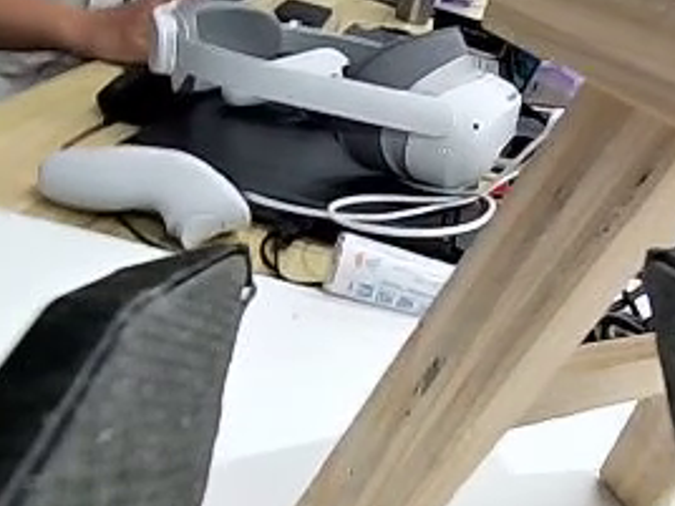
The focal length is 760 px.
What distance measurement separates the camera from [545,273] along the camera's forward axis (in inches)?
6.84

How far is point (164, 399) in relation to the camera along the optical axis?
0.08 m

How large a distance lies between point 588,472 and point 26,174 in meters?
0.43

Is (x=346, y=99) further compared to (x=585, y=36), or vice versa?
(x=346, y=99)

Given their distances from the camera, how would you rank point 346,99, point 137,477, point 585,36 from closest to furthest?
point 137,477, point 585,36, point 346,99

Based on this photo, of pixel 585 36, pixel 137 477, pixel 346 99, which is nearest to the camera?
pixel 137 477

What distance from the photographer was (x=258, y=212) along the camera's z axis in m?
0.56

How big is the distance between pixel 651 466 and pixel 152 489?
0.31m

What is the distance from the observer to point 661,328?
0.09 m

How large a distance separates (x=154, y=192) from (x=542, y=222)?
0.38 metres

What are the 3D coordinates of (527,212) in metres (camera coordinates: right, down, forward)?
(0.046, -0.010, 0.179)

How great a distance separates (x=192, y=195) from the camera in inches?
20.07

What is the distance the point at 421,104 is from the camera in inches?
21.41

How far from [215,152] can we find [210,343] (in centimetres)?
53.7

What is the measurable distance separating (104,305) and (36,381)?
0.033ft

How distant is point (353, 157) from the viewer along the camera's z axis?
60.2cm

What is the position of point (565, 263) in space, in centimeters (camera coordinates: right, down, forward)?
(5.2, 0.2, 16.9)

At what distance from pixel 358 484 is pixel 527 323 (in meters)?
0.08

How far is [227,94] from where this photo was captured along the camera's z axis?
2.328 feet

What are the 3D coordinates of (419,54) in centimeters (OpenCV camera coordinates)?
(6.2, -15.1, 57.4)

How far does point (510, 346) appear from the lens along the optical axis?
183 mm
